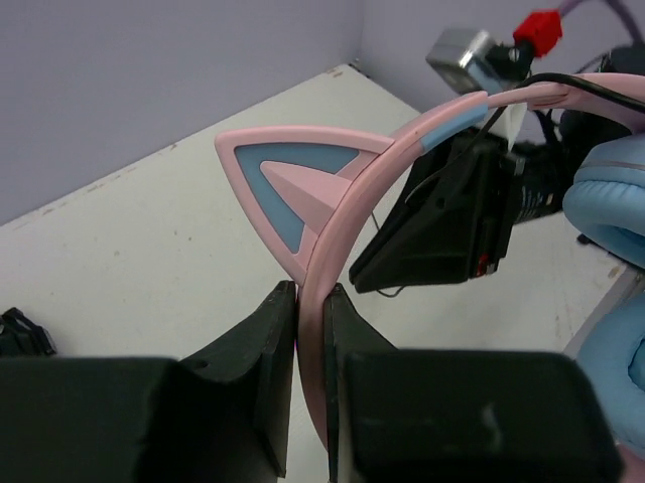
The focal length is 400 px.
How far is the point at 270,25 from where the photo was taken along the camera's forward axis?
0.711 m

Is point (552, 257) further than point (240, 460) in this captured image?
Yes

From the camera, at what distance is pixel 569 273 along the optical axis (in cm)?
61.4

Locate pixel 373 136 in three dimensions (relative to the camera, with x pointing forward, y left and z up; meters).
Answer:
(0.118, -0.014, 0.033)

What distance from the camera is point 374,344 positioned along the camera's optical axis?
8.4 cm

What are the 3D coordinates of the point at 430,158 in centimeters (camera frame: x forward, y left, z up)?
(26.8, -7.2, 6.0)

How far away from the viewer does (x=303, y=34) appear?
77.6 cm

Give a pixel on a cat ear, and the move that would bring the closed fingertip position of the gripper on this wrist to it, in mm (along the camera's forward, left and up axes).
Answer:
(286, 186), offset (-28, 6, 35)

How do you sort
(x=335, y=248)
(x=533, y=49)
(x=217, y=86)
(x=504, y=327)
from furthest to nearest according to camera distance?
(x=217, y=86), (x=504, y=327), (x=533, y=49), (x=335, y=248)

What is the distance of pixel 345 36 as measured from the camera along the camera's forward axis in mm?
861

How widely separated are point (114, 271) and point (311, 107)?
0.491m

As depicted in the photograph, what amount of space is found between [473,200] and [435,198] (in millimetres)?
23

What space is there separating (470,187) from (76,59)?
56.4 centimetres

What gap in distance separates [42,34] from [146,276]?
1.095 ft

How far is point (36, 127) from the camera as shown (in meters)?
0.551

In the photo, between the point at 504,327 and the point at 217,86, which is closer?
the point at 504,327

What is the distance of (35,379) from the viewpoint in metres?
0.033

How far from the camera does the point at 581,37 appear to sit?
58.6cm
